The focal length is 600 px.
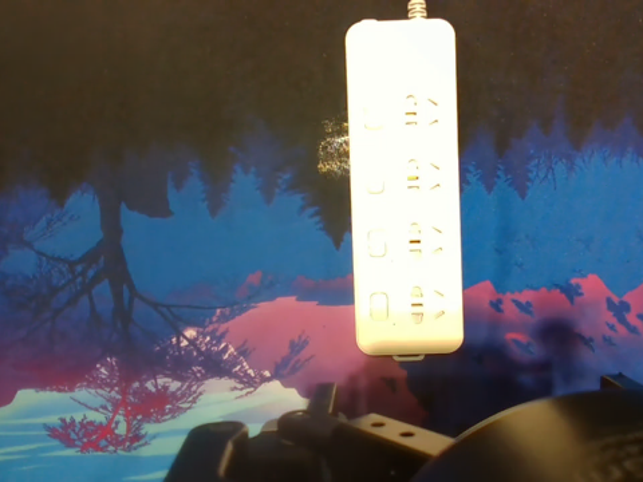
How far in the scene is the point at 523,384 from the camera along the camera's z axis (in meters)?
0.418

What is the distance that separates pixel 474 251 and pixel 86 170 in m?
0.278

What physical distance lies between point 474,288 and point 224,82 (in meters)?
0.227

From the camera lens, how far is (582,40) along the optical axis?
41.1 cm

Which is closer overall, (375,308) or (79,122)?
(375,308)

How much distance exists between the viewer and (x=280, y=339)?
16.95 inches

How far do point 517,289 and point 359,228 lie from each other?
0.122m

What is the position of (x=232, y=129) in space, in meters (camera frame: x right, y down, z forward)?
(-0.062, -0.078, 0.431)

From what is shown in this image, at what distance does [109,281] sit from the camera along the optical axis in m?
0.439

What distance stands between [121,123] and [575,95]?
1.042 ft

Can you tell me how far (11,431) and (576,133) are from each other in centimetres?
45.1

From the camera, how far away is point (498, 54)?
0.416 meters

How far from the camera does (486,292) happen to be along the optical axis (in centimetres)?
41.9

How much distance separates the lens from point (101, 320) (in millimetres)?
440

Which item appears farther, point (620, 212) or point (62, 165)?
point (62, 165)

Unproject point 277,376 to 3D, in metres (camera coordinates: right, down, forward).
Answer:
(-0.031, 0.096, 0.431)

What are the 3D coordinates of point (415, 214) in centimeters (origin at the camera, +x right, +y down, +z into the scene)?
(6.2, -1.7, 39.5)

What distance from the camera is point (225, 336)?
1.423 feet

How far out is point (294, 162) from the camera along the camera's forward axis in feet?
1.405

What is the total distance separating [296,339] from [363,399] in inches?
2.50
